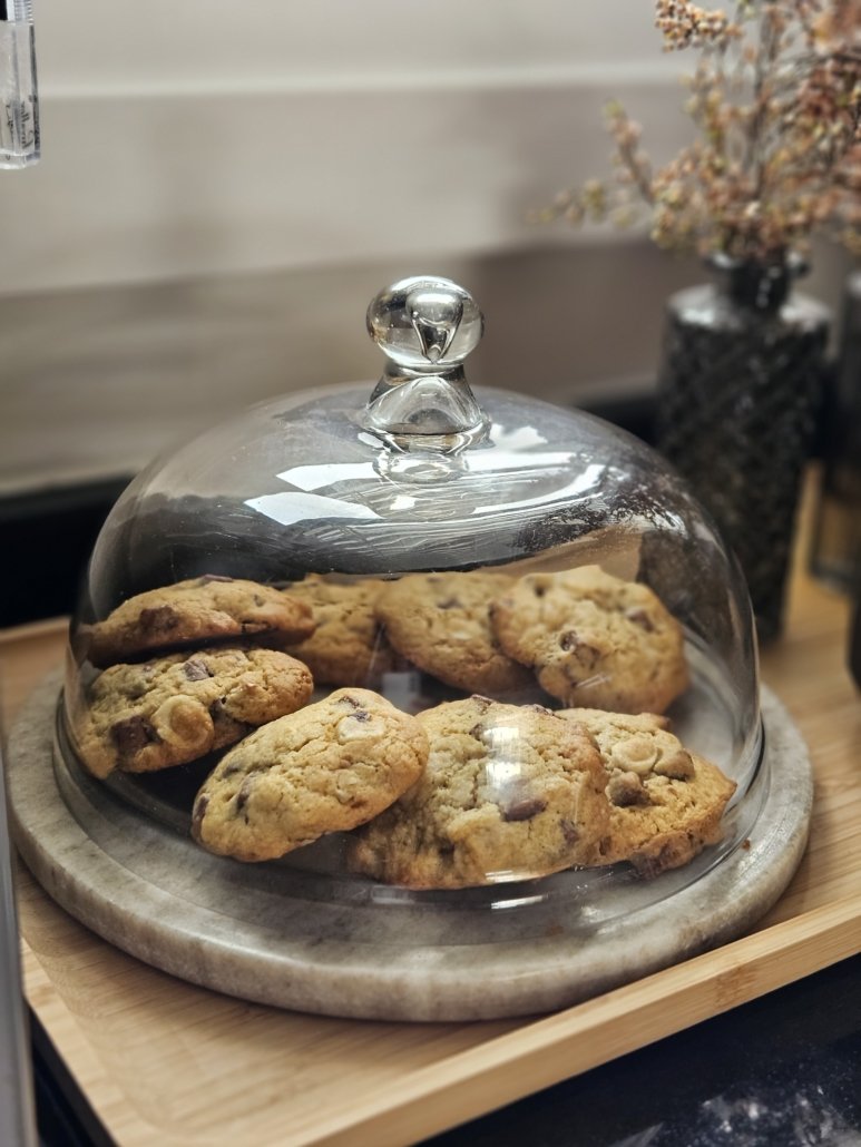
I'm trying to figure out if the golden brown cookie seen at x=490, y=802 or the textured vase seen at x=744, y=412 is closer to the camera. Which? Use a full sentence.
Comparing the golden brown cookie seen at x=490, y=802 with the textured vase seen at x=744, y=412, the nearer to the camera is the golden brown cookie.
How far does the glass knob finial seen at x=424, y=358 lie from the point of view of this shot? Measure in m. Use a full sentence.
Looking through the camera, the glass knob finial seen at x=424, y=358 is about 0.670 m away.
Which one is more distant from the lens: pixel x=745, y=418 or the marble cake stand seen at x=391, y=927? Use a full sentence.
In terms of distance to the camera, between pixel x=745, y=418 and the marble cake stand seen at x=391, y=927 the larger belongs to pixel x=745, y=418.
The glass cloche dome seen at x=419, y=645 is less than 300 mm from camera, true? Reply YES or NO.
NO
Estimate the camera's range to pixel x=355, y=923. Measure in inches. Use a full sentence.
Looking through the camera, pixel x=355, y=923 is about 24.2 in away.
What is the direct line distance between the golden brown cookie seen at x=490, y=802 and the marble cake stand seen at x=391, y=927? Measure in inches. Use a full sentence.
The segment joining the golden brown cookie seen at x=490, y=802 and the marble cake stand seen at x=391, y=927 has a length of 2.0 in.
